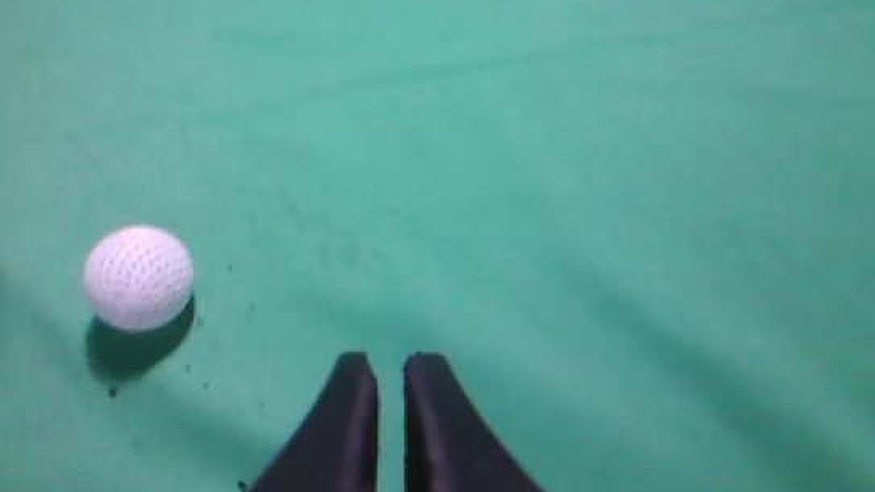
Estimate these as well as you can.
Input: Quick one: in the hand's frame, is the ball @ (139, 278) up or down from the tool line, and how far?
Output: down by 3.0 in
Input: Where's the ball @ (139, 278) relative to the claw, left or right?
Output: left
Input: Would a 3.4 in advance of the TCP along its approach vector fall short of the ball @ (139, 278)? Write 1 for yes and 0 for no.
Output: 1
